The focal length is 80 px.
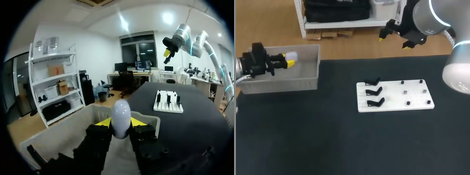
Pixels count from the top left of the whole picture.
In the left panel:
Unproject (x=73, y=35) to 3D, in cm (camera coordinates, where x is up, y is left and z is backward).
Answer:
(163.1, 142.9, -154.6)

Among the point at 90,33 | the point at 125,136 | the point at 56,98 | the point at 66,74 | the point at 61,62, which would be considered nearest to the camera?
the point at 125,136

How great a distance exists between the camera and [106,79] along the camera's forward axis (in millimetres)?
3036

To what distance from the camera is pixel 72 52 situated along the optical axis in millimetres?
1342

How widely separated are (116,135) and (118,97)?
2.449m

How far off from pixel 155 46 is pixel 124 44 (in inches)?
58.25

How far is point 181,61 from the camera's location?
2087 millimetres

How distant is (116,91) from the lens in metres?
3.113

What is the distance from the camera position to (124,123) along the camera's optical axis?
0.085 meters

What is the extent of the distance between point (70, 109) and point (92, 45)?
7.071 feet

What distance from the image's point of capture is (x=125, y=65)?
9.699 ft

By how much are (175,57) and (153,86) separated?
8.383 feet

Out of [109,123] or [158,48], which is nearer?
[109,123]

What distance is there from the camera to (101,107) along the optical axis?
0.826ft

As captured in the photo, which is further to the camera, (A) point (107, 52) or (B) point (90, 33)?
(A) point (107, 52)

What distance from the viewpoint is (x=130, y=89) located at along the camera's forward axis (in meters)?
2.850

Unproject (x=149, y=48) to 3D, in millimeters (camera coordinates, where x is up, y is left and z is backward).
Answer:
(1720, -1240, -2725)

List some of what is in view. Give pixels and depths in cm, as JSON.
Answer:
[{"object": "case", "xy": [120, 113], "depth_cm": 8.6}]
